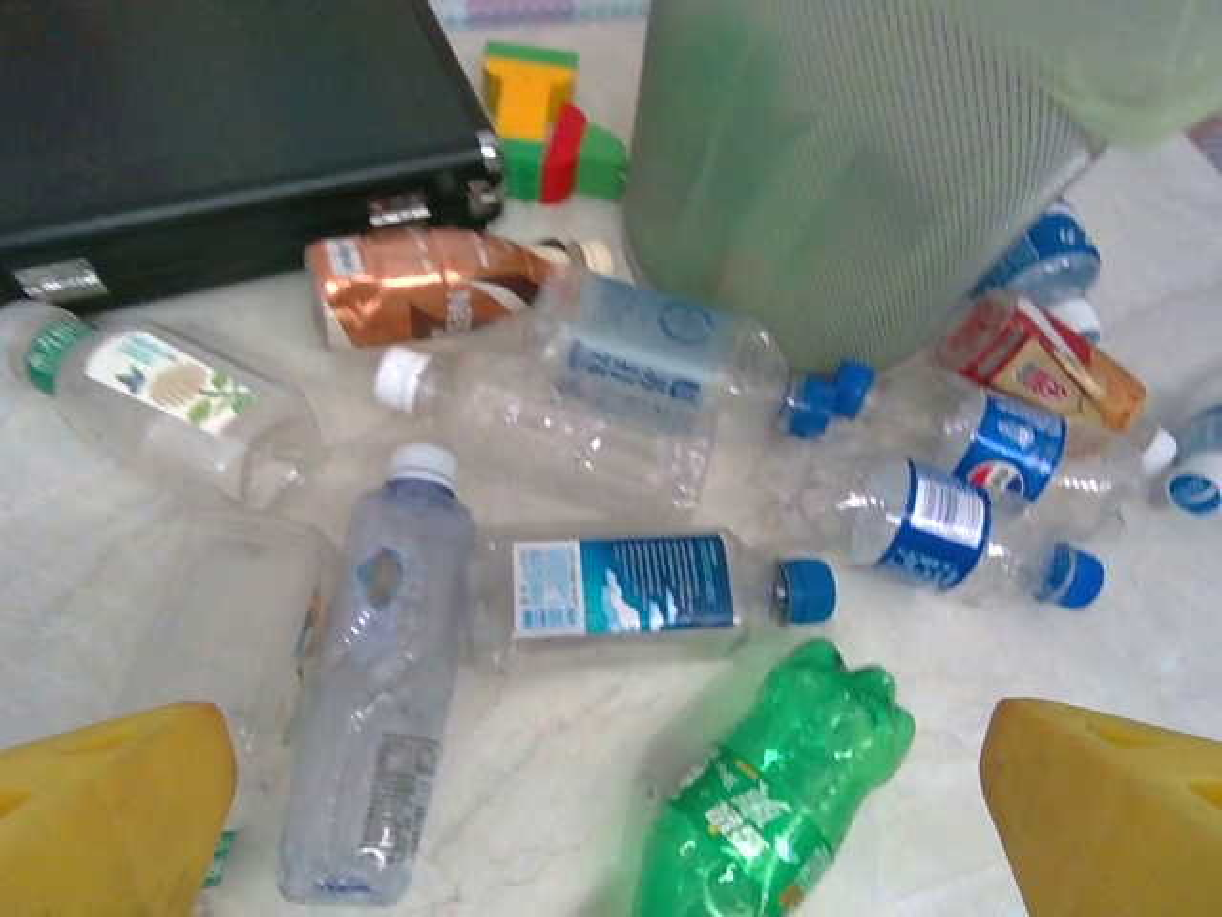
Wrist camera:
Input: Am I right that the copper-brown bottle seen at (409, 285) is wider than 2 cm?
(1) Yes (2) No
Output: 1
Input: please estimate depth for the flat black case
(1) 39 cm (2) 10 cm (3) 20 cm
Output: 1
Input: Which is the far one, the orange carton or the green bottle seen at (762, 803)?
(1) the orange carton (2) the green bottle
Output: 1
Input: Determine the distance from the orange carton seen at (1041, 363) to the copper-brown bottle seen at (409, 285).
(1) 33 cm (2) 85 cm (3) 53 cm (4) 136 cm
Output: 1
